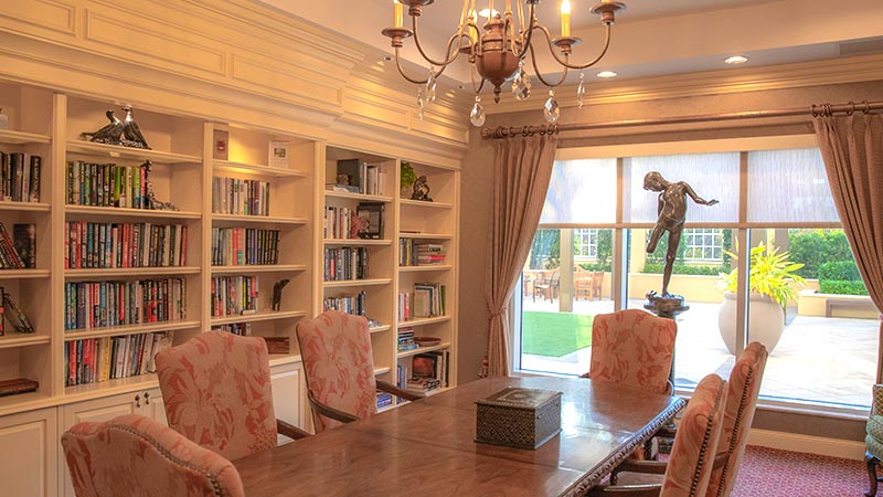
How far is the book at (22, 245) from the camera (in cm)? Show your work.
Opposite edges: (25, 222), (25, 267)
Actual span ≈ 19.8 cm
Apparent span = 267 - 222 = 45 px
Focal length ≈ 690 px
Depth = focal length · actual span / apparent span = 690 · 19.8 / 45 = 303.6 cm
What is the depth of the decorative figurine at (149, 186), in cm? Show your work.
Opposite edges: (146, 160), (175, 210)
Actual span ≈ 29.6 cm
Apparent span = √((175 - 146)² + (210 - 160)²) = 58 px
Depth = focal length · actual span / apparent span = 690 · 29.6 / 58 = 352.1 cm
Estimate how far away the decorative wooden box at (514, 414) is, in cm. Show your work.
Opposite edges: (475, 419), (561, 419)
Actual span ≈ 30.2 cm
Apparent span = 561 - 475 = 86 px
Depth = focal length · actual span / apparent span = 690 · 30.2 / 86 = 242.3 cm
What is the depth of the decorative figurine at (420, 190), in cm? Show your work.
Opposite edges: (422, 175), (422, 201)
Actual span ≈ 21.6 cm
Apparent span = 201 - 175 = 26 px
Depth = focal length · actual span / apparent span = 690 · 21.6 / 26 = 573.2 cm
